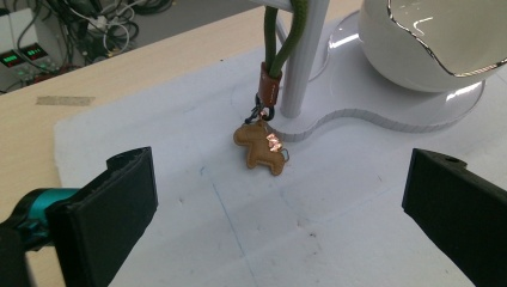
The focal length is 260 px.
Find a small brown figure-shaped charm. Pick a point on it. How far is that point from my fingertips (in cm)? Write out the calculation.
Where the fingertips would meet: at (275, 160), depth ≈ 11.4 cm
Small brown figure-shaped charm: at (267, 153), depth ≈ 24.4 cm
Forward = object depth - fingertip depth = 24.4 - 11.4 = 13.0 cm
Right of the fingertips ≈ 0.3 cm
Down from the fingertips ≈ 0.2 cm
Total distance = √(forward² + right² + down²) = √(13.0² + 0.3² + 0.2²) = 13.0 cm
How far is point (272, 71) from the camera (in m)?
0.183
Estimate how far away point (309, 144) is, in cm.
26.0
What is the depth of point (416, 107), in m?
0.260
